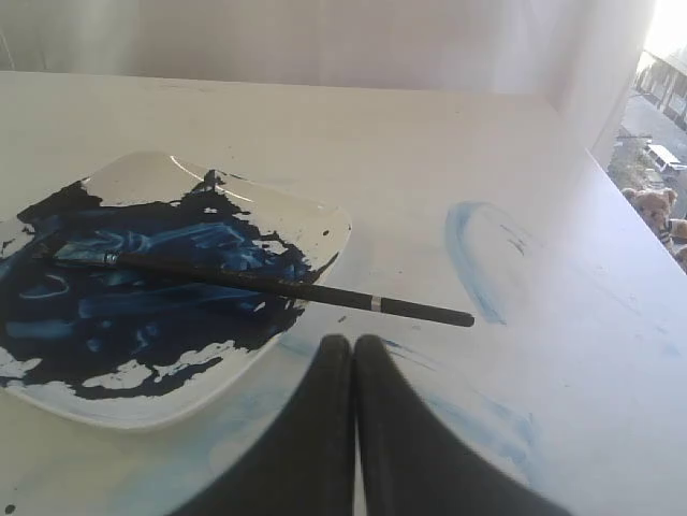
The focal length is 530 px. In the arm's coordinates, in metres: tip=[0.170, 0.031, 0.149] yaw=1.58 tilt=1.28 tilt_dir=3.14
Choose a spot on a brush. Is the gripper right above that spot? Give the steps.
Brush: at (291, 287)
Where the gripper would land: below the picture
Error right in the picture: about -0.025 m
Error up in the picture: about 0.179 m
Picture right, in the arm's axes = (cos(yaw), sin(yaw)) = (cos(1.58), sin(1.58)) = (-0.009, 1.000)
Picture up, in the arm's axes = (-sin(yaw), cos(yaw)) = (-1.000, -0.009)
Move = error right * picture right + error up * picture up = -0.025 * (-0.009, 1.000) + 0.179 * (-1.000, -0.009) = (-0.179, -0.027) m
New position = tip + move = (0.170, 0.031) + (-0.179, -0.027) = (-0.009, 0.004) m
Distance to move = sqrt((-0.179)^2 + (-0.027)^2) = 0.181 m
Lined up (within 0.02 m)? 0.181 >= 0.02, so no
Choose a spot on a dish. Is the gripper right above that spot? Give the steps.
Dish: at (130, 414)
Where the gripper would land: below the picture
Error right in the picture: about -0.100 m
Error up in the picture: about 0.087 m
Picture right, in the arm's axes = (cos(yaw), sin(yaw)) = (cos(1.58), sin(1.58)) = (-0.009, 1.000)
Picture up, in the arm's axes = (-sin(yaw), cos(yaw)) = (-1.000, -0.009)
Move = error right * picture right + error up * picture up = -0.100 * (-0.009, 1.000) + 0.087 * (-1.000, -0.009) = (-0.086, -0.101) m
New position = tip + move = (0.170, 0.031) + (-0.086, -0.101) = (0.084, -0.070) m
Distance to move = sqrt((-0.086)^2 + (-0.101)^2) = 0.133 m
Lined up (within 0.02 m)? 0.133 >= 0.02, so no
